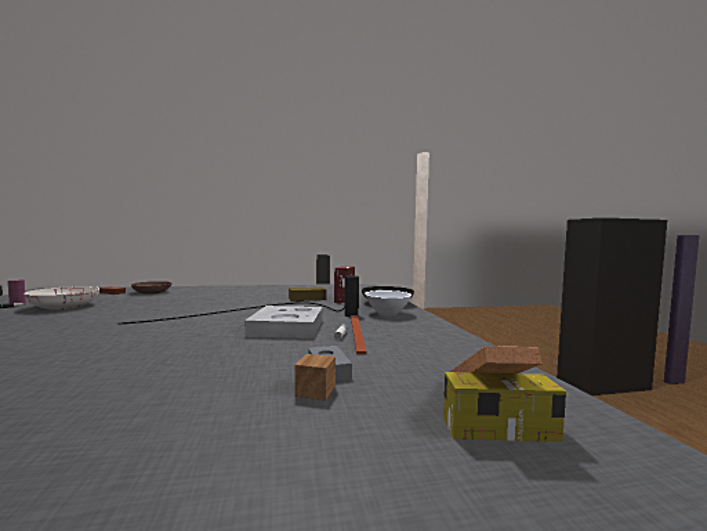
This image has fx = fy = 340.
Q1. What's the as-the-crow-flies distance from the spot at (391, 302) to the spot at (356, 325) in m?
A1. 0.107 m.

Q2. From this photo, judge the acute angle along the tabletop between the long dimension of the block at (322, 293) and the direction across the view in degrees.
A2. 18 deg.

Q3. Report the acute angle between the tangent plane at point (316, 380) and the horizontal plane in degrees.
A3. 90 deg.

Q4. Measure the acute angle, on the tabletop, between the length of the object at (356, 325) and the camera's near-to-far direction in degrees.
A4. 3 deg.

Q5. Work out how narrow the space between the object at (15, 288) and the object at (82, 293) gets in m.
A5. 0.064 m.

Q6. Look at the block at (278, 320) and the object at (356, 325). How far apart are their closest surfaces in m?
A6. 0.059 m.

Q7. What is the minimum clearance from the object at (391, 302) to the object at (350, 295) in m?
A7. 0.016 m.

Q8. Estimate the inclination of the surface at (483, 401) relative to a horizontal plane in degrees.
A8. 90 deg.

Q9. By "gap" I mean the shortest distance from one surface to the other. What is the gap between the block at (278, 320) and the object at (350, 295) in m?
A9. 0.063 m.

